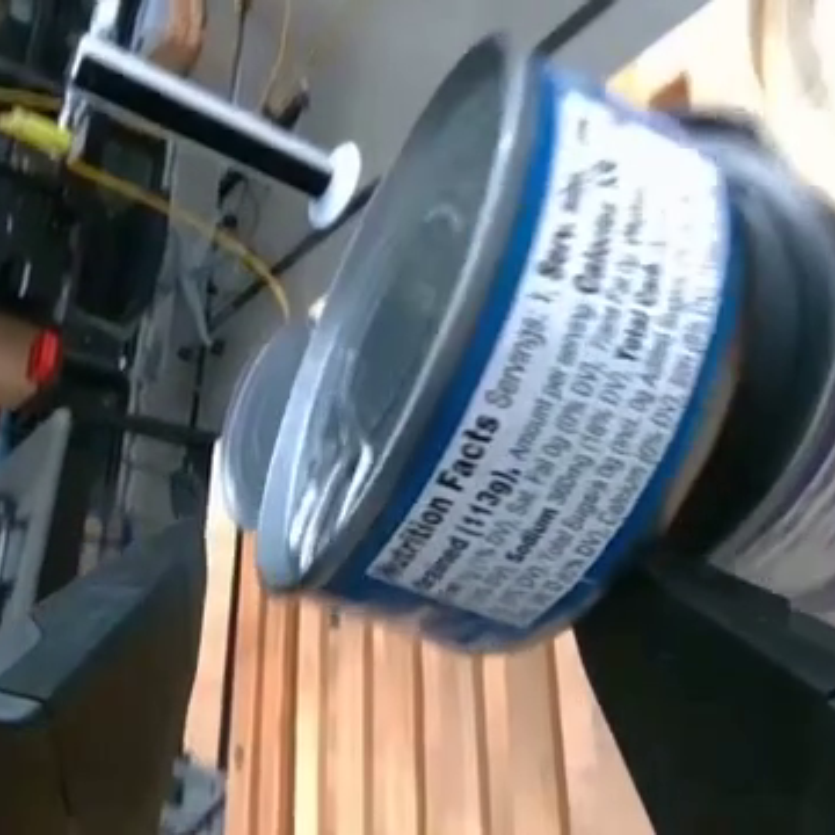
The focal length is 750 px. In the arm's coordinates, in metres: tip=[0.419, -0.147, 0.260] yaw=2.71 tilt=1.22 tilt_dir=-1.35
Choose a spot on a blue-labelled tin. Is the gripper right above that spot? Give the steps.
Blue-labelled tin: pixel (497, 349)
Spot straight below the gripper: (774, 623)
Error right in the image ~ 0.037 m (measured in the arm's xy plane; from this camera angle, the point appears left of the landing spot)
Error up in the image ~ 0.010 m
Image right, in the arm's axes = (cos(yaw), sin(yaw)) = (cos(2.71), sin(2.71)) = (-0.908, 0.418)
Image up, in the arm's axes = (-sin(yaw), cos(yaw)) = (-0.418, -0.908)
Move = error right * image right + error up * image up = 0.037 * (-0.908, 0.418) + 0.010 * (-0.418, -0.908) = (-0.038, 0.006) m
Goal = tip + move = (0.419, -0.147) + (-0.038, 0.006) = (0.381, -0.141) m
Length of the move = sqrt((-0.038)**2 + 0.006**2) = 0.038 m
Lined up (within 0.02 m)? 0.038 >= 0.02, so no
